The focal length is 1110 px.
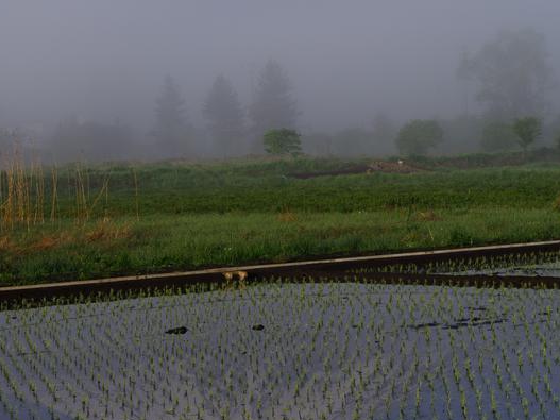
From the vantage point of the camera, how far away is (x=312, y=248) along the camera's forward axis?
15113 millimetres

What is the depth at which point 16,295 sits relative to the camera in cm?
1191

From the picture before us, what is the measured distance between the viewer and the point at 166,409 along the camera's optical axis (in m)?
7.27

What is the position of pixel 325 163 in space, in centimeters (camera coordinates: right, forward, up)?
(227, 5568, 234)

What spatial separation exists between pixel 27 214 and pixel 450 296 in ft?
34.4

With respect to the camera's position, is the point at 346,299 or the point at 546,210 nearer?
the point at 346,299

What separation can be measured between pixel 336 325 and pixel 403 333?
727 millimetres

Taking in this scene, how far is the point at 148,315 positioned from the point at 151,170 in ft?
136

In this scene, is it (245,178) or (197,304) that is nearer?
(197,304)

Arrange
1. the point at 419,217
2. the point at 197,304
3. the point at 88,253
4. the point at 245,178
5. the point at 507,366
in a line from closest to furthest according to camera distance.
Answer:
the point at 507,366, the point at 197,304, the point at 88,253, the point at 419,217, the point at 245,178

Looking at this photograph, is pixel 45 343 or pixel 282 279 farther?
pixel 282 279

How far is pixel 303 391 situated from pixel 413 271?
19.4 ft

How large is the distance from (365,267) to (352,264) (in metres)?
0.17

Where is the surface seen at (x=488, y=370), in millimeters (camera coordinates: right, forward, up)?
(1496, 8162, -1152)

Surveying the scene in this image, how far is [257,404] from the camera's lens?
732 cm

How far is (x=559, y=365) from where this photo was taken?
830cm

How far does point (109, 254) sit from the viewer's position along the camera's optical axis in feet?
48.2

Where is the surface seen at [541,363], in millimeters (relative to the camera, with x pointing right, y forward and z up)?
(1918, 8352, -1121)

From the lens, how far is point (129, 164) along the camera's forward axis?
219 ft

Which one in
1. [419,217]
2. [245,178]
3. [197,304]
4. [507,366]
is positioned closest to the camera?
[507,366]

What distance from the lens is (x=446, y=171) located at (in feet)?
170

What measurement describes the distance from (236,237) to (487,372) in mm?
8731

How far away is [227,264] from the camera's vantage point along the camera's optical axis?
14.1 meters
